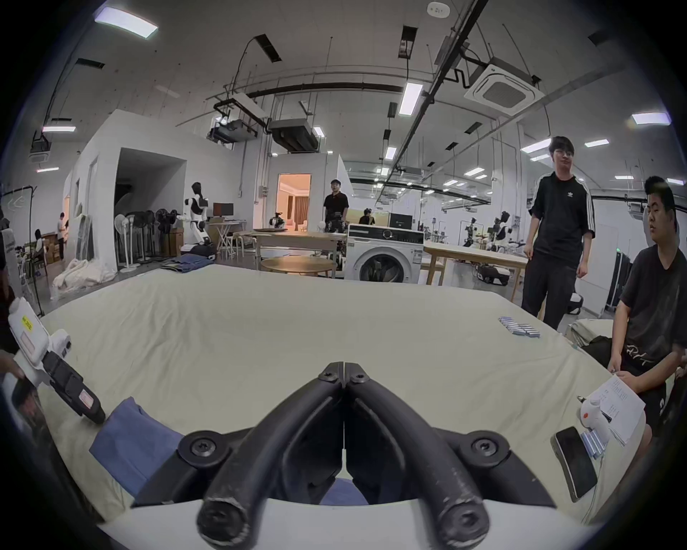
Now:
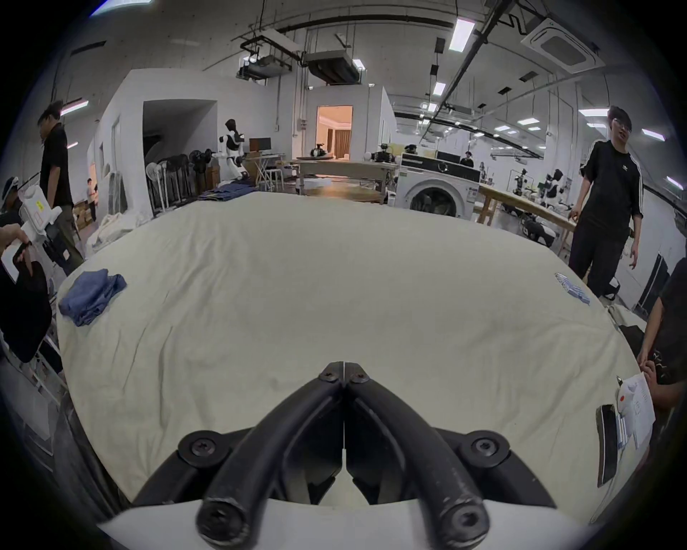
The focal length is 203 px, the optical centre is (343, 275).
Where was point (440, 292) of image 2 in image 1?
[368, 363]
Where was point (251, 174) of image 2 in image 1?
[213, 240]
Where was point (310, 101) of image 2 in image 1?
[272, 168]
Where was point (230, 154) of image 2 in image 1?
[194, 218]
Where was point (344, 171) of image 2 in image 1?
[299, 242]
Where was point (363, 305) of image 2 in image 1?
[294, 381]
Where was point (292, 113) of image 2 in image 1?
[254, 180]
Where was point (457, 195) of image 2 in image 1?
[404, 258]
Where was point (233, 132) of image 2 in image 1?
[198, 196]
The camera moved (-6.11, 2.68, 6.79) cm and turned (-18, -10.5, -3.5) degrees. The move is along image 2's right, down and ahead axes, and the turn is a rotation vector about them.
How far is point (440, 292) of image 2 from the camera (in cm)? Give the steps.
Same point in image 1: (368, 363)
Lens distortion: too large to triangulate
Depth ≈ 35.7 cm
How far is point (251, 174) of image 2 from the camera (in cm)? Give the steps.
Same point in image 1: (213, 240)
Lens distortion: too large to triangulate
Depth ≈ 408.1 cm
